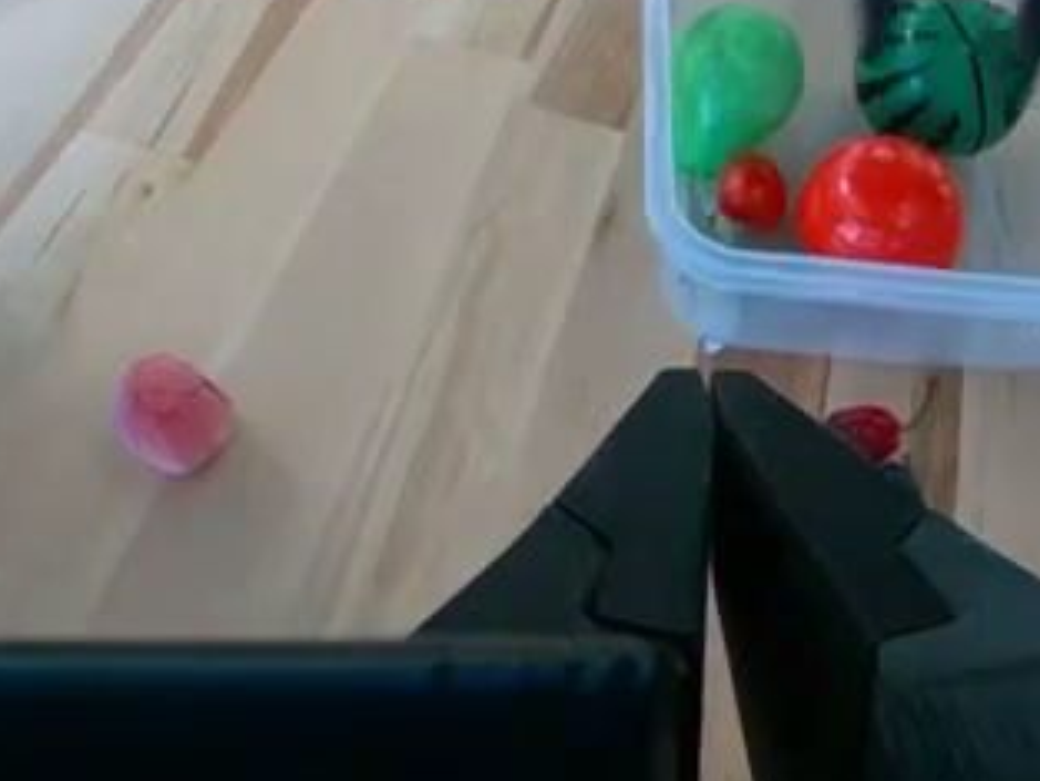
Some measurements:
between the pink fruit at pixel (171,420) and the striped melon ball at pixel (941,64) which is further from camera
The striped melon ball is further.
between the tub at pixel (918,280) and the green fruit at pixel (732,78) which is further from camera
The green fruit is further.
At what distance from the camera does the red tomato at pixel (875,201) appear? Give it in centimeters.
33.8 centimeters.
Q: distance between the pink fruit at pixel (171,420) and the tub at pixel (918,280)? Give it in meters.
approx 0.209 meters
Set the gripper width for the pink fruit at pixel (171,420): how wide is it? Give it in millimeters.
Maybe 33 millimeters.
